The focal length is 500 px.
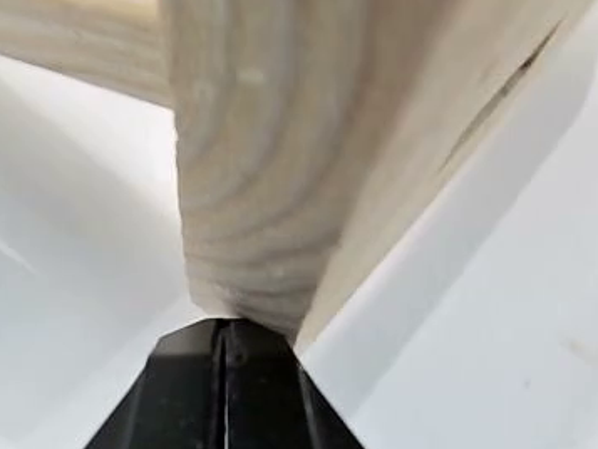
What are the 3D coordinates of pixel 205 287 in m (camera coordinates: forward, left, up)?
(0.093, 0.017, -0.012)

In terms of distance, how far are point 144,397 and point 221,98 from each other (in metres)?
0.040

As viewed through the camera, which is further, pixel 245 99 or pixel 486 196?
pixel 486 196

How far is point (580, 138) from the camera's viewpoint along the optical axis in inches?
8.76

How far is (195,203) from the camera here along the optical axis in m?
0.075

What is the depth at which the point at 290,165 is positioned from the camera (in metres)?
0.064

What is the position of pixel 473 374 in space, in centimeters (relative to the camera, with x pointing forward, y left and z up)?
(16.8, -5.5, -4.8)

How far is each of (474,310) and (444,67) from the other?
133 mm

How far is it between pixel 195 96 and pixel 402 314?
0.127m

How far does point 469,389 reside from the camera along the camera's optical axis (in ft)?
0.543

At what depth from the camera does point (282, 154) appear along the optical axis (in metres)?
0.064

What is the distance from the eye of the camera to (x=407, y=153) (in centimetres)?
7.1

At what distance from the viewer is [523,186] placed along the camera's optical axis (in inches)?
8.16

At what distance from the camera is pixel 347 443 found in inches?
2.46

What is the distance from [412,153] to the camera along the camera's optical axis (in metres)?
0.073

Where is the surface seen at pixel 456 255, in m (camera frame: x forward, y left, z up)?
(0.188, -0.054, -0.012)

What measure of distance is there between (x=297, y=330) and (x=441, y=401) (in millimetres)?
94

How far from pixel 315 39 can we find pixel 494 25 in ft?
0.097

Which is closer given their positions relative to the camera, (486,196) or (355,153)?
(355,153)

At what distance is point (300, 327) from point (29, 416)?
9.9 cm
